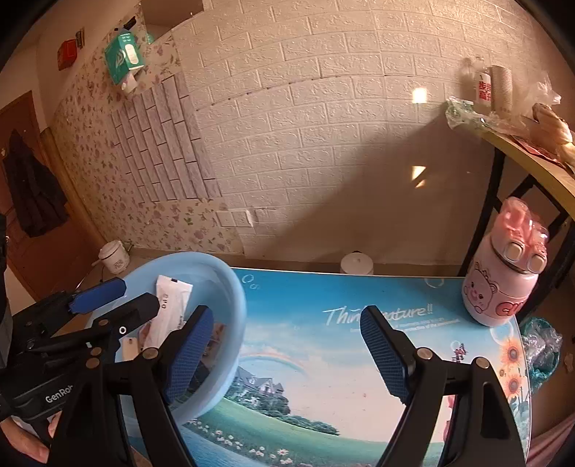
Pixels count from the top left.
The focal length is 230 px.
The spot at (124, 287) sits 15.9cm from the camera.
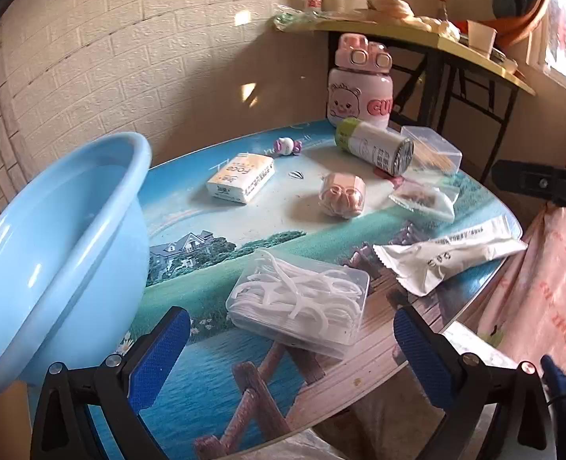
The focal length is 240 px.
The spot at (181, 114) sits 65.9cm from the camera.
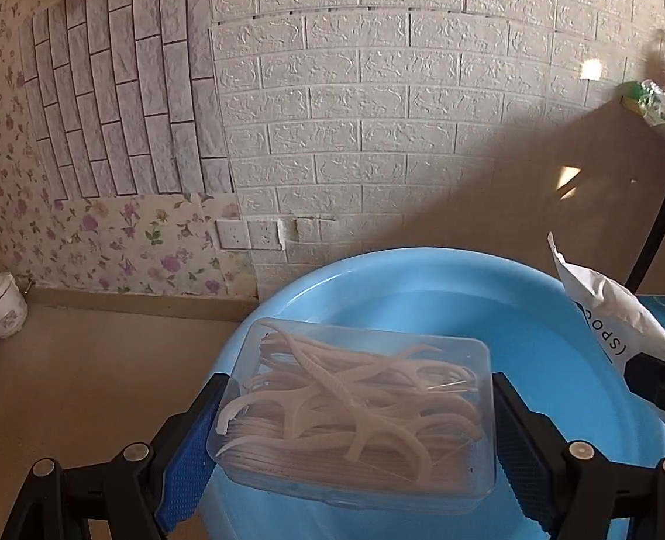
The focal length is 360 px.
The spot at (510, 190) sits 72.9cm from the camera.
